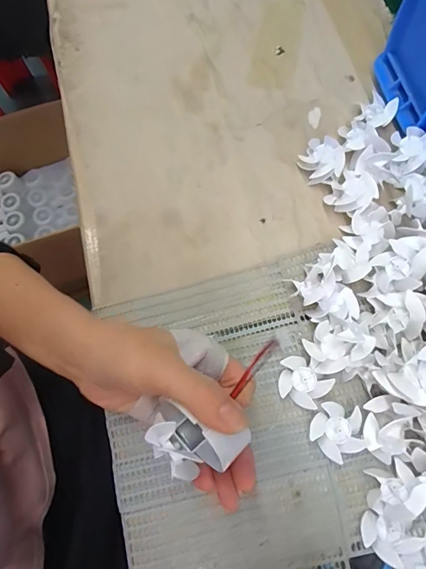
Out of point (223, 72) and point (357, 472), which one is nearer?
point (357, 472)

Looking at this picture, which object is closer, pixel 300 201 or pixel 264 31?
pixel 300 201

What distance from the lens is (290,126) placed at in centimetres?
36.2

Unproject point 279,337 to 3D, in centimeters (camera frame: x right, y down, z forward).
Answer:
(5.4, 4.2, 30.2)

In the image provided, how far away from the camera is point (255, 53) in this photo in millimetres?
387

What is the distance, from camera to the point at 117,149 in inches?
14.00

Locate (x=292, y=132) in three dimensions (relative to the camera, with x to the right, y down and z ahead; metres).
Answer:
(0.076, -0.144, 0.360)

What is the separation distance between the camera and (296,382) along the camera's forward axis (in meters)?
0.284

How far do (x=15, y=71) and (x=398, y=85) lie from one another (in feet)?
4.460

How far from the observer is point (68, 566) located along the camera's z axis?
16.59 inches

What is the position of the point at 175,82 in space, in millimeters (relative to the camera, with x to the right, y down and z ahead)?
(-38, -203, 380)

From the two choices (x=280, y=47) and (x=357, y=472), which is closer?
(x=357, y=472)

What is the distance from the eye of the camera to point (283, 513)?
270 mm

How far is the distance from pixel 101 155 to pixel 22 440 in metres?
0.290

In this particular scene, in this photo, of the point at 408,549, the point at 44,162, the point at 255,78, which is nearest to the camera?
the point at 408,549

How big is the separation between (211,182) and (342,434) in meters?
0.235

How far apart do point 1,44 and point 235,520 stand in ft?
3.149

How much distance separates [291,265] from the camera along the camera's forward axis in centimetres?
32.3

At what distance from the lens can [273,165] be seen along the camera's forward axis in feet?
1.140

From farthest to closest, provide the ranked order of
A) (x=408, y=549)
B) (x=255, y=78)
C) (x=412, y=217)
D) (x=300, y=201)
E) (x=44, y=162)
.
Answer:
(x=44, y=162) > (x=255, y=78) > (x=300, y=201) > (x=412, y=217) > (x=408, y=549)

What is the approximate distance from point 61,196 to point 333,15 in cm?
83.9

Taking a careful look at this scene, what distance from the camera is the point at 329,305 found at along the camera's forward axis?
29.1 centimetres
